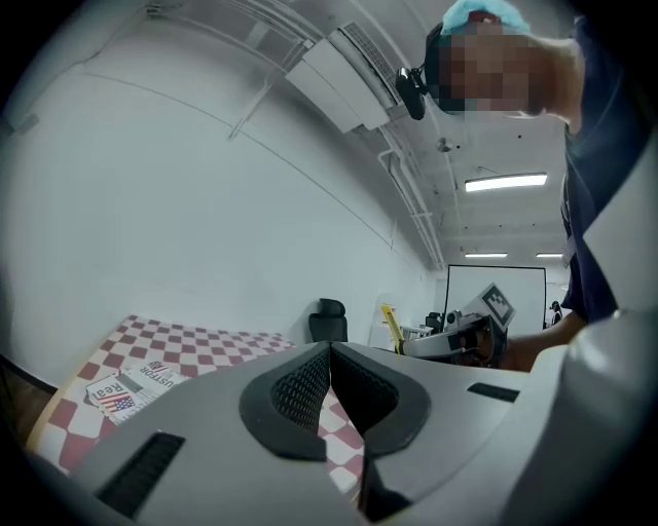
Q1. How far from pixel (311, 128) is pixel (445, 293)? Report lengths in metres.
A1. around 5.63 m

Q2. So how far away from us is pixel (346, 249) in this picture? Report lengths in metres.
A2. around 1.72 m

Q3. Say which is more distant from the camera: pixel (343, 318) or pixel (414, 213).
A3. pixel (414, 213)

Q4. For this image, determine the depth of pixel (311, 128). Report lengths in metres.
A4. around 1.34 m

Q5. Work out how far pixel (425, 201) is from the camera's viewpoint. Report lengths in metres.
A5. around 2.22 m

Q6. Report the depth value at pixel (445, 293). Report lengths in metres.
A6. around 4.37 m

